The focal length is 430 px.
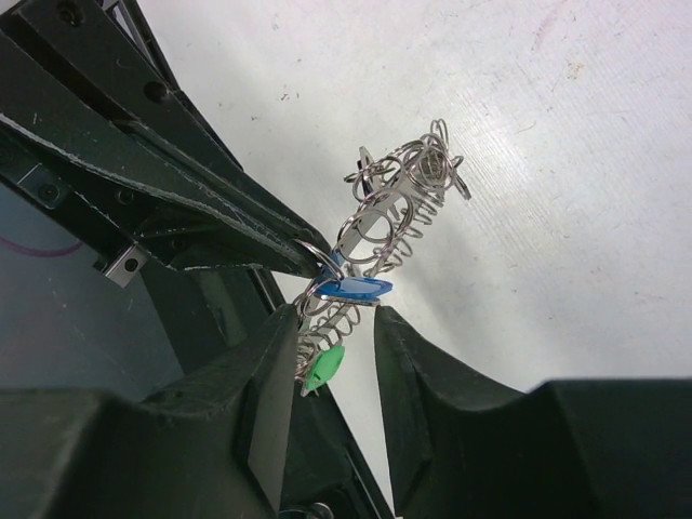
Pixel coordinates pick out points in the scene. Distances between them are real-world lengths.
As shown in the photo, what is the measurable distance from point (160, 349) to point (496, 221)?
40.9cm

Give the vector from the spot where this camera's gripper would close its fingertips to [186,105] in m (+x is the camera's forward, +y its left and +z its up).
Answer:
(0.034, 0.065, 0.085)

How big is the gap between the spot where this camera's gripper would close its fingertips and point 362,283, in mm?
15

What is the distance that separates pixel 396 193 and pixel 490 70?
0.299 m

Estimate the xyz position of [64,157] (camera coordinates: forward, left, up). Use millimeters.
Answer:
(136, 90, 32)

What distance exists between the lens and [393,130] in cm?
42.5

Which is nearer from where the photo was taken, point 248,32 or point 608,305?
point 608,305

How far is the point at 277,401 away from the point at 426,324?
0.328 meters

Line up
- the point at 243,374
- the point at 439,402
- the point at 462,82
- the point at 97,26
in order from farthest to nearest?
the point at 462,82
the point at 97,26
the point at 243,374
the point at 439,402

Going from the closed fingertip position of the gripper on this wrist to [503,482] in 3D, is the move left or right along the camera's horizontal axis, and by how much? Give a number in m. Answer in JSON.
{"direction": "right", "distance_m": 0.018}

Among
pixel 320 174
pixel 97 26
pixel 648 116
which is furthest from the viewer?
pixel 320 174

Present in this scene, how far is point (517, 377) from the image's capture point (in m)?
0.381

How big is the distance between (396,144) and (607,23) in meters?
0.206

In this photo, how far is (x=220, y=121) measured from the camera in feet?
1.623

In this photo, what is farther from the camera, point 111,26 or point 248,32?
point 248,32

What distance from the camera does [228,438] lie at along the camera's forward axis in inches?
2.15

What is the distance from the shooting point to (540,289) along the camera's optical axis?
377 mm

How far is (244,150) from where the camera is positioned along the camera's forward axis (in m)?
0.482

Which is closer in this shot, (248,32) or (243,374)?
(243,374)

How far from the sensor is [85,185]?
0.511 feet

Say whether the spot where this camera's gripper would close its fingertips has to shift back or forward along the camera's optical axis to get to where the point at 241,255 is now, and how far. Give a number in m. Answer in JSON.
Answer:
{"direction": "forward", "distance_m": 0.019}

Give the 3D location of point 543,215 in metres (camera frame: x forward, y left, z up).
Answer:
(0.377, -0.178, 0.038)

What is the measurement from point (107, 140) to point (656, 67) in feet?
1.372

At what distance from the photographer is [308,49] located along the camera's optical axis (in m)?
0.459

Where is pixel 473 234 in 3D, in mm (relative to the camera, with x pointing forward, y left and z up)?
(397, -121, 22)

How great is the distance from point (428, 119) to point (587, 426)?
16.34 inches

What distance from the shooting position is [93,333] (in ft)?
1.806
